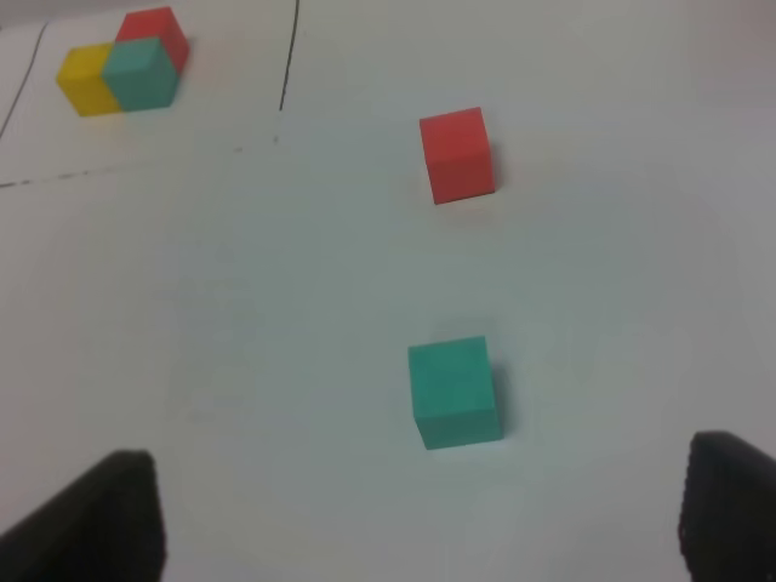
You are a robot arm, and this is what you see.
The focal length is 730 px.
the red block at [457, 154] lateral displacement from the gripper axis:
41 millimetres right
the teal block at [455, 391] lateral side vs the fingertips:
right
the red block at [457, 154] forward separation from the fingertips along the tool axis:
346 millimetres
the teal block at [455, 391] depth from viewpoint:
349 millimetres
